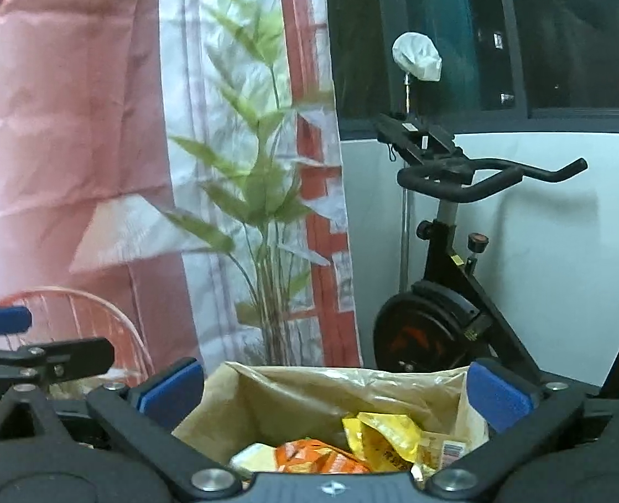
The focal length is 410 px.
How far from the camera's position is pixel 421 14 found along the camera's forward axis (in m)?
1.426

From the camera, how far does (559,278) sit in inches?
39.91

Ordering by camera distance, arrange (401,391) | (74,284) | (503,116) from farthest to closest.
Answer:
(503,116) → (74,284) → (401,391)

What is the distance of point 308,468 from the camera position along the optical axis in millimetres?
336

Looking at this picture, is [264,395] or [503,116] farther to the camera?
[503,116]

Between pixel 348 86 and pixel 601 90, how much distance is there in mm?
889

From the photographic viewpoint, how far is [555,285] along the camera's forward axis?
1.028 m

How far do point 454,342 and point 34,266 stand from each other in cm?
98.8

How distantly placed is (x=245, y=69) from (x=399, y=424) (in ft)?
2.290

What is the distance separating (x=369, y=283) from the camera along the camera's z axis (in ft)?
4.752

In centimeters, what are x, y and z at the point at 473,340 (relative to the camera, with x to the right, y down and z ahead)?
(40.9, 22.2, 96.3)

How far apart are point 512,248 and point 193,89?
0.980 metres

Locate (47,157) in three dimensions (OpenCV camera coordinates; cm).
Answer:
(-45.4, -16.2, 59.6)

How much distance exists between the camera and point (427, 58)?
128.0 cm

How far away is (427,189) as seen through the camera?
2.568 feet

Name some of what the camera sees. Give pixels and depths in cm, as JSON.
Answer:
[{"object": "brown paper bag", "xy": [281, 394], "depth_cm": 47.5}, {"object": "orange snack packet", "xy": [320, 457], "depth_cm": 34.0}, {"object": "pale packet", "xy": [253, 457], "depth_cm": 43.1}, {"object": "potted plant", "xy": [259, 195], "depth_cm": 82.7}, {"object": "exercise bike", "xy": [474, 294], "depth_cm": 97.8}, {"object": "yellow packet", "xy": [386, 435], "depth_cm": 36.1}]

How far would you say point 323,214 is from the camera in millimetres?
909

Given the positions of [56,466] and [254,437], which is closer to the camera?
[56,466]
